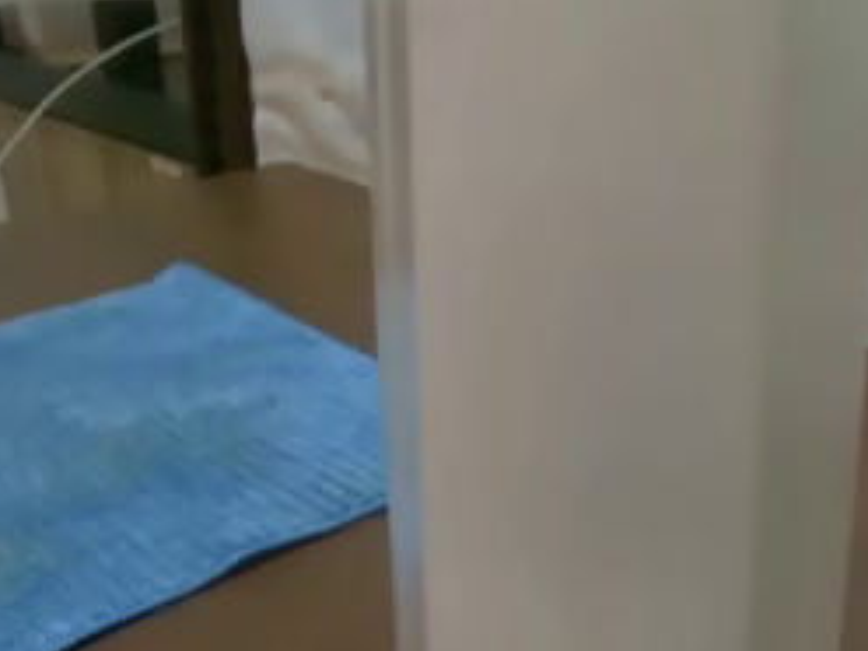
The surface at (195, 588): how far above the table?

about 0.000 metres

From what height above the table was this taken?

about 0.228 metres

